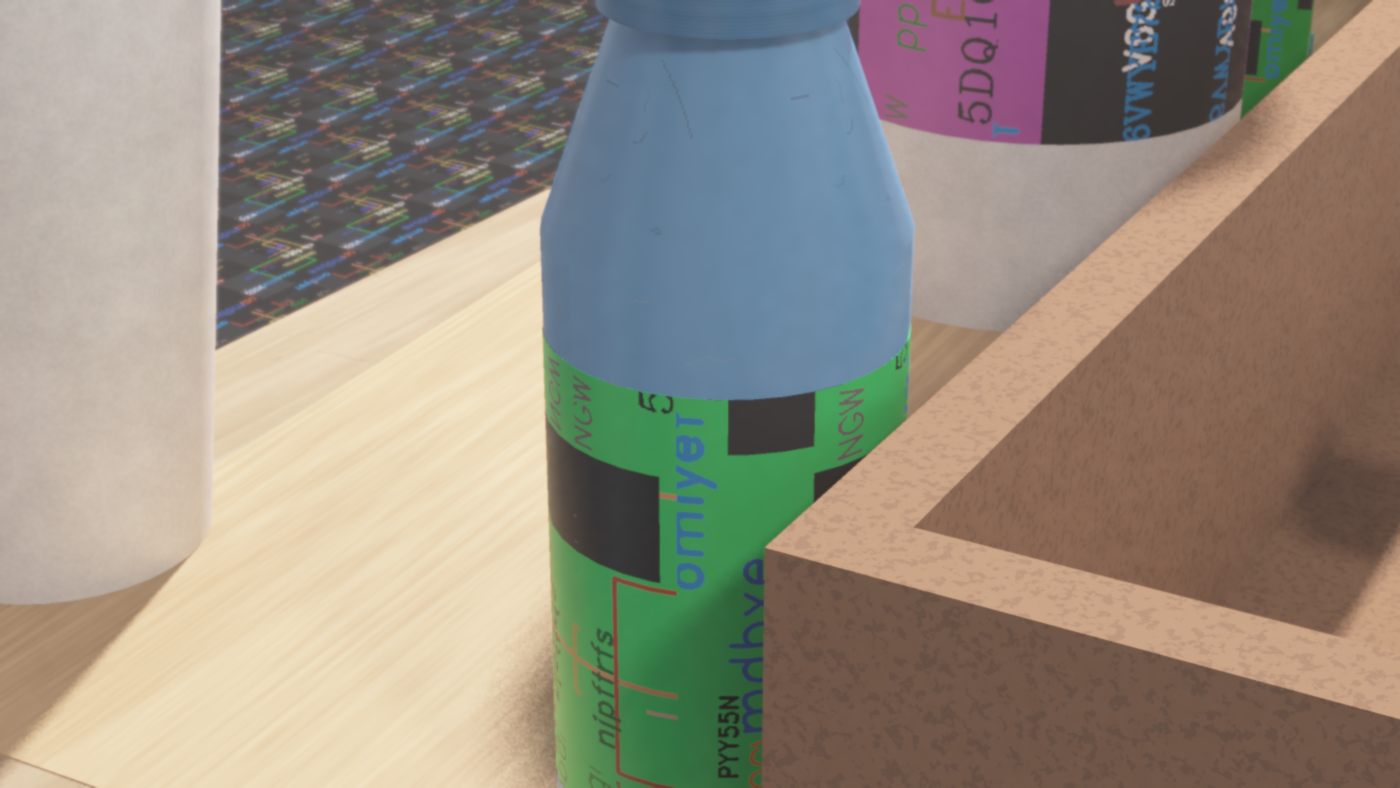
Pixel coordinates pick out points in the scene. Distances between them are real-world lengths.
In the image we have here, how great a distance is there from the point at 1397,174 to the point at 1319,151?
2.43 inches

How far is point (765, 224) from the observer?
0.255m

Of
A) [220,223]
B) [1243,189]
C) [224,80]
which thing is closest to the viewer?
[1243,189]

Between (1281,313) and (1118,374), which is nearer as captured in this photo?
(1118,374)

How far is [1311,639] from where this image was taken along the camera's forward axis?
21.8cm

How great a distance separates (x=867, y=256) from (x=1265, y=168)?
0.100 metres

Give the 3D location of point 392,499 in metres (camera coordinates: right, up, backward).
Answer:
(-0.054, -0.018, -0.405)

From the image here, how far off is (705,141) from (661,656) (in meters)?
0.063

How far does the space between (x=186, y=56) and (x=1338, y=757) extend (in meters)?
0.209

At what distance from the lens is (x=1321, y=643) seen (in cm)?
21.8

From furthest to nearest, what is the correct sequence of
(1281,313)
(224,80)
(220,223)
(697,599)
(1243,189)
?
(224,80)
(220,223)
(1281,313)
(1243,189)
(697,599)

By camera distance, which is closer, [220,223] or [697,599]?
[697,599]

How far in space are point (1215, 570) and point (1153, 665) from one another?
144 mm

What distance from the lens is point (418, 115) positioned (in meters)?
2.926

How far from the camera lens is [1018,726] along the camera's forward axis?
8.94 inches

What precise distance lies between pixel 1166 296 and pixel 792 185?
0.069m

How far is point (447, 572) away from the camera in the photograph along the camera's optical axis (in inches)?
15.01

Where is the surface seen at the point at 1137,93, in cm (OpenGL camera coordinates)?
(8.5, 5.8, -45.0)

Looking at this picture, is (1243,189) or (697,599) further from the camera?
(1243,189)

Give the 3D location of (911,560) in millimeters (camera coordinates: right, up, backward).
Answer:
(21, -17, -232)

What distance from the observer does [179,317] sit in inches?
14.34

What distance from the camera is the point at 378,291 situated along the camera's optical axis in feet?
1.608

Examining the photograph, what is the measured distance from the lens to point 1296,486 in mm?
394
